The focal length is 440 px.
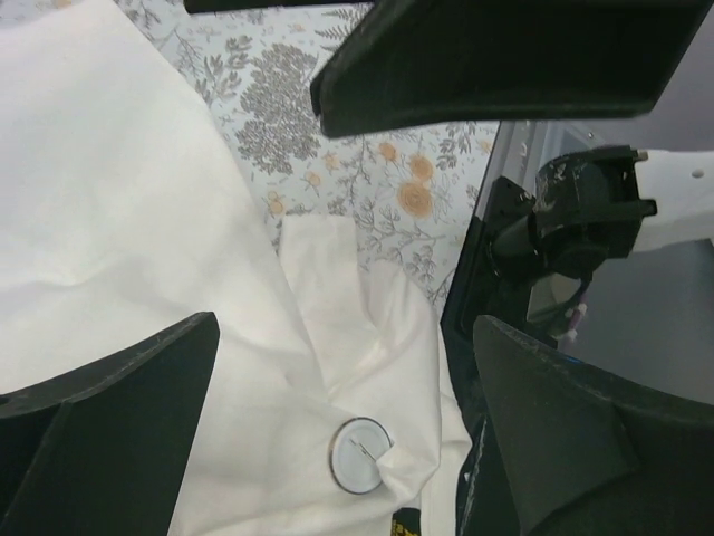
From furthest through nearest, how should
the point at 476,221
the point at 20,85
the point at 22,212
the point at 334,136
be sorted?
the point at 476,221, the point at 20,85, the point at 22,212, the point at 334,136

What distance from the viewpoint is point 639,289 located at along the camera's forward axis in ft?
1.727

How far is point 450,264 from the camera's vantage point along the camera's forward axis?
42.0 centimetres

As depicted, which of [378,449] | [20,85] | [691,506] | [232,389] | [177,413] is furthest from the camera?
[20,85]

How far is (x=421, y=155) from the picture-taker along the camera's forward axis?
455mm

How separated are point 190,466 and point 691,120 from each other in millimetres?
675

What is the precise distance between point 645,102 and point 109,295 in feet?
1.000

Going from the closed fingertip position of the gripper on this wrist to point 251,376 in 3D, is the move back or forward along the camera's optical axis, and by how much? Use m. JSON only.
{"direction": "forward", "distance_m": 0.100}

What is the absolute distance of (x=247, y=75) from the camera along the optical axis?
40.3 centimetres

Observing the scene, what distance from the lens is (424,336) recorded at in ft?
1.048

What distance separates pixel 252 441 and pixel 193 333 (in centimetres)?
13.9

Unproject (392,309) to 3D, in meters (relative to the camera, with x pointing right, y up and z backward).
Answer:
(0.036, -0.031, -0.356)

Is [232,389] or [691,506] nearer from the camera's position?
[691,506]

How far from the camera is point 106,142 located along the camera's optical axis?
328 millimetres

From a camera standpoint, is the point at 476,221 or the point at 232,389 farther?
the point at 476,221

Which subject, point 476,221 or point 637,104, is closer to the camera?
point 637,104

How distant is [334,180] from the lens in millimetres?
401

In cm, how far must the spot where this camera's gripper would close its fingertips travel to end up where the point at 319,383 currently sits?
14.5

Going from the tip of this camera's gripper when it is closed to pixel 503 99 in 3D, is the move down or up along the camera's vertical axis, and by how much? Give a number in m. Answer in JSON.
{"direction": "up", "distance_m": 0.056}

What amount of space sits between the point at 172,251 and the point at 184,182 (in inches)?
2.31

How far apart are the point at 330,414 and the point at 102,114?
284 mm

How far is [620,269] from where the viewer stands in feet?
1.721

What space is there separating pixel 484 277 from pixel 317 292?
0.173m

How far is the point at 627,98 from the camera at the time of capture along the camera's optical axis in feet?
0.328

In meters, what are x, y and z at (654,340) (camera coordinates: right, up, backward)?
(0.358, -0.079, -0.505)

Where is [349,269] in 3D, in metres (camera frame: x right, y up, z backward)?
(0.001, 0.002, -0.372)

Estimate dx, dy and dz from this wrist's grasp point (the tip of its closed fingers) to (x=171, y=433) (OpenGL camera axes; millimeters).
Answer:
(-45, -24, 36)
